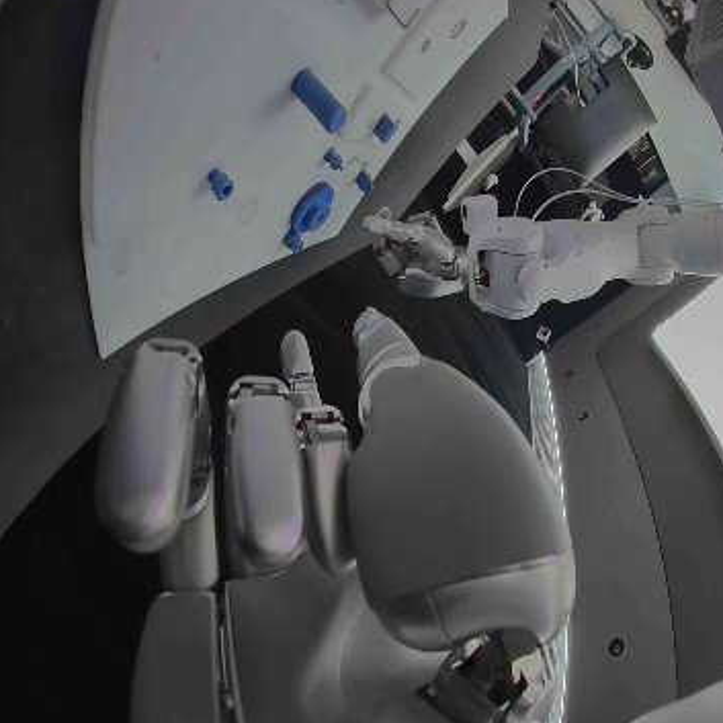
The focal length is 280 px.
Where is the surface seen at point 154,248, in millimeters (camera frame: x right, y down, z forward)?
(-146, -66, 158)

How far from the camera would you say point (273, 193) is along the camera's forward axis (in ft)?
0.774

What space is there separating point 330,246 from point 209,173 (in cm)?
38.0

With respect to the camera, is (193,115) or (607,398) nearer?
(193,115)

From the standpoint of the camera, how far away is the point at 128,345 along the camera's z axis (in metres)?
0.197

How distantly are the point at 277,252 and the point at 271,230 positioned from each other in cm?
5.3

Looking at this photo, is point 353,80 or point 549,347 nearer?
point 353,80

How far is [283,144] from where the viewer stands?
0.184 m

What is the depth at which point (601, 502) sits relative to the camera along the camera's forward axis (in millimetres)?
1057

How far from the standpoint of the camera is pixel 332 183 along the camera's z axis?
0.315m

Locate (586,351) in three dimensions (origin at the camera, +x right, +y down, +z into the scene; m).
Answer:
(2.013, -0.105, 1.982)

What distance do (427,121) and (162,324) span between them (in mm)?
431

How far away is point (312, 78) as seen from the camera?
136 millimetres

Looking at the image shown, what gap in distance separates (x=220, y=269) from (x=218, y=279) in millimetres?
12

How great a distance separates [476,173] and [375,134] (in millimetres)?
1551

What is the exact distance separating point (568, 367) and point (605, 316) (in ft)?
2.056

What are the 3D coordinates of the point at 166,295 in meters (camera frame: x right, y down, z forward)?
(-0.170, -0.048, 0.205)

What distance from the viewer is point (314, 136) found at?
0.690 ft

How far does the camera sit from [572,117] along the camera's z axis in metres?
0.944

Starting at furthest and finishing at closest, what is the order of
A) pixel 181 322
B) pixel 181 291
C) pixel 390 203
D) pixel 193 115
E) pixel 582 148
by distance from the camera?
pixel 582 148, pixel 390 203, pixel 181 322, pixel 181 291, pixel 193 115

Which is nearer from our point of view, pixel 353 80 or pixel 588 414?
pixel 353 80

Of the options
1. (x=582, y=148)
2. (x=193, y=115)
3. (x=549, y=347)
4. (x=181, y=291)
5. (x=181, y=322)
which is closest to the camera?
(x=193, y=115)

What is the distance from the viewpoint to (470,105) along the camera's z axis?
0.438 metres
